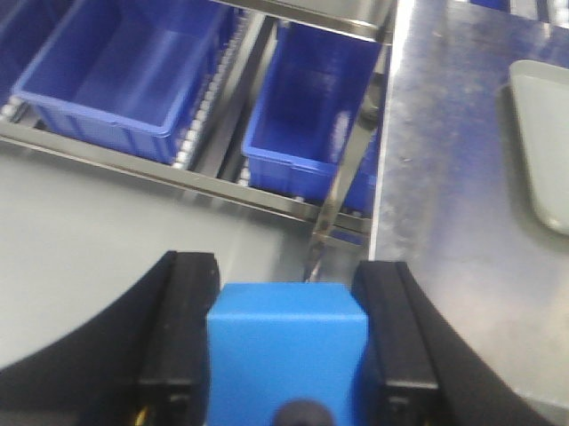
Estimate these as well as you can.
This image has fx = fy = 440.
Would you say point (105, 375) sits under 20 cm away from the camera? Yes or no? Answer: yes
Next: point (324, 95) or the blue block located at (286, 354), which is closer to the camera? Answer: Closer: the blue block located at (286, 354)
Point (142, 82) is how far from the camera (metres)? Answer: About 1.055 m.
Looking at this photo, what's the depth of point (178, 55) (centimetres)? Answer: About 109.4 cm.
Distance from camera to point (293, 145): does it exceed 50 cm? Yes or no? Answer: yes
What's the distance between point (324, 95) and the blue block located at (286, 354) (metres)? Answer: About 1.053 m.
